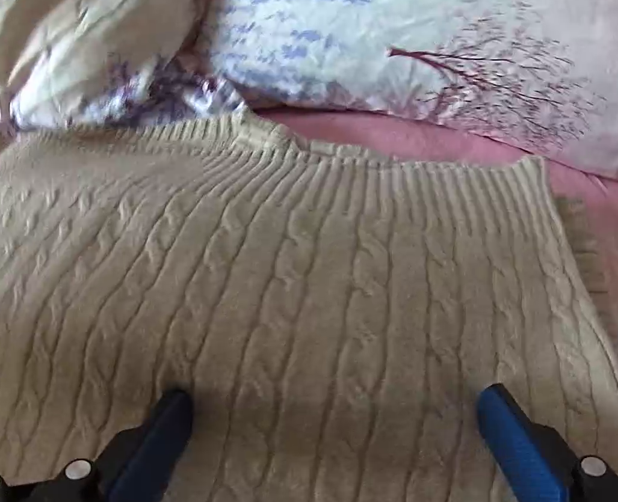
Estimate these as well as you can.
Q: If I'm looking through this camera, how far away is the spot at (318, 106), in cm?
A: about 23.9 centimeters
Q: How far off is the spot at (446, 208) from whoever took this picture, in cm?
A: about 15.5 centimeters
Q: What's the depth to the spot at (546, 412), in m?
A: about 0.093 meters
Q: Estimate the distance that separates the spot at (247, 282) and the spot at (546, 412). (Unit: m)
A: about 0.114 meters
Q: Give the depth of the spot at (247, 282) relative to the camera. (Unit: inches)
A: about 5.2 inches
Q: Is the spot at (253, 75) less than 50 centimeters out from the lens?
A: yes
